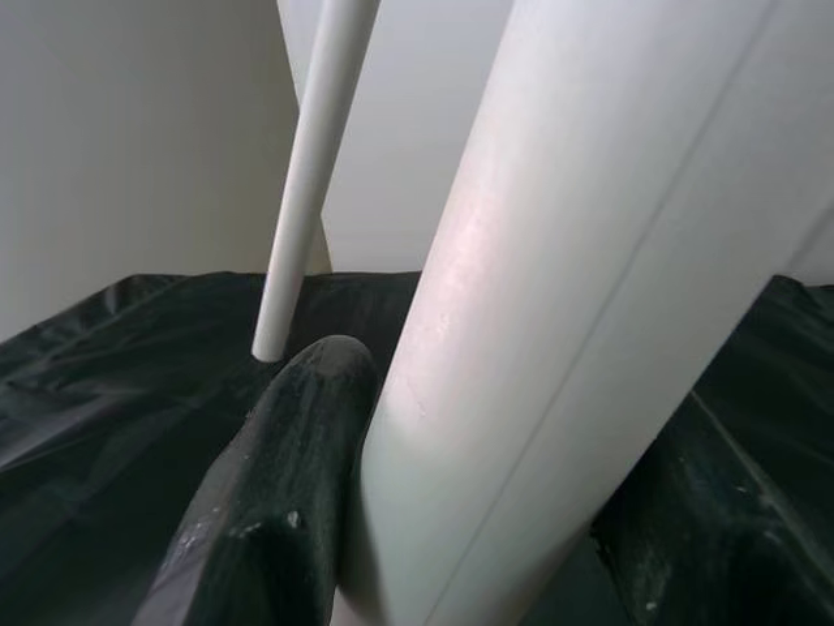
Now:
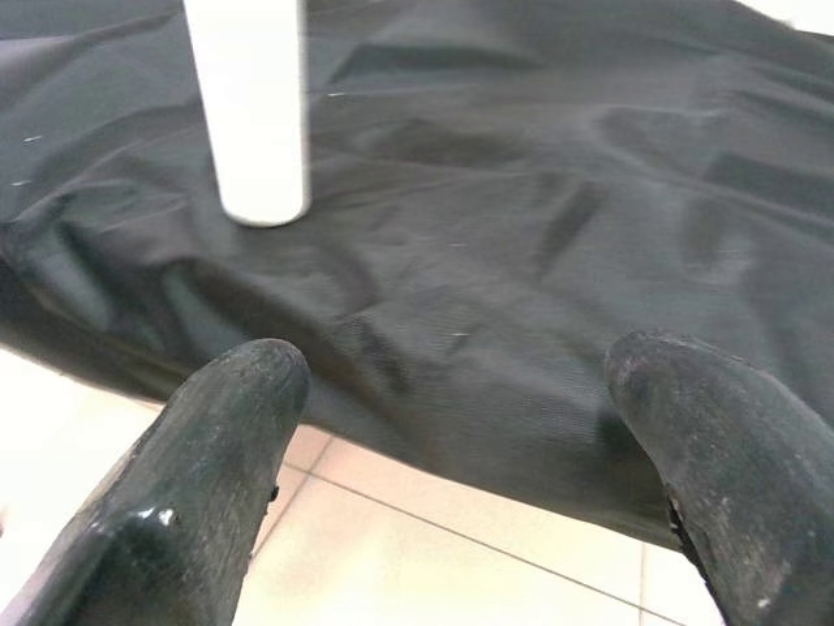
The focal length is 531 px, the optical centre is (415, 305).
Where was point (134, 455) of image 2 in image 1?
on the gripper
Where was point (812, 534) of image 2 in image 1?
on the gripper
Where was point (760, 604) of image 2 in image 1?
on the gripper
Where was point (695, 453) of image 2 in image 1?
on the gripper
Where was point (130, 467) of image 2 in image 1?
on the gripper
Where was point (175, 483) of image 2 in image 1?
on the gripper
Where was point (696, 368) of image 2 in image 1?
on the gripper
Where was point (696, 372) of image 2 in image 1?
on the gripper
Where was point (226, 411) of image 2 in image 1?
on the gripper
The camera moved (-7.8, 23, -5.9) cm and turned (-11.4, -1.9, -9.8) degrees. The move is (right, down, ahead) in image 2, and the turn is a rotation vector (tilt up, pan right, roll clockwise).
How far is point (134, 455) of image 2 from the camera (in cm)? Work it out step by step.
Same point in image 1: it moves with the camera, so can't triangulate
Depth ≈ 6.3 cm
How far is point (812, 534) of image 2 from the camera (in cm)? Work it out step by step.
Same point in image 1: it moves with the camera, so can't triangulate
Depth ≈ 5.7 cm
